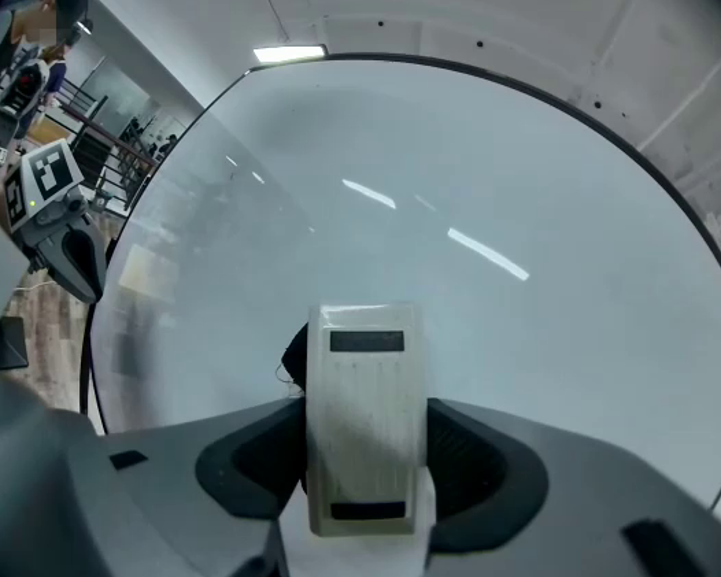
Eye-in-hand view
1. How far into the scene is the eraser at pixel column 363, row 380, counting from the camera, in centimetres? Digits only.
8.1
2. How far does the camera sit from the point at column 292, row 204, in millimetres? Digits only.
172
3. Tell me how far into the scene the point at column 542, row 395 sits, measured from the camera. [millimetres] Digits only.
94
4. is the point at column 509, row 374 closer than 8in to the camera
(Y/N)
Y
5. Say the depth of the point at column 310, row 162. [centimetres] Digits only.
18.2
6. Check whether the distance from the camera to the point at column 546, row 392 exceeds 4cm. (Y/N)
Y
